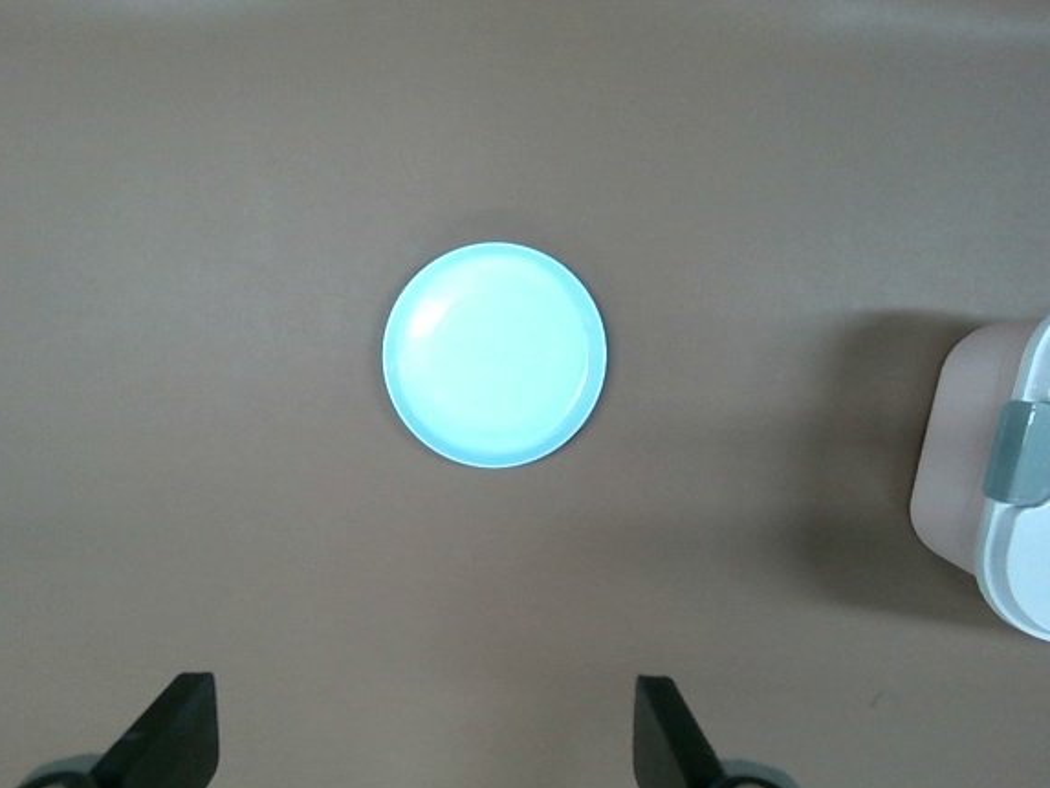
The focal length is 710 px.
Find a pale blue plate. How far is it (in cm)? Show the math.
Pixel: (493, 343)
Opposite edges: (494, 242), (494, 466)
Size in pixels = 466 − 242 = 224 px
Actual size ≈ 18.6 cm
Distance from the camera = focal length × actual size ÷ size in pixels = 710 × 18.6 ÷ 224 = 59.0 cm
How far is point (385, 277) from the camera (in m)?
0.605
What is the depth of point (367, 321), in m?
0.611
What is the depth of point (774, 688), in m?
0.634
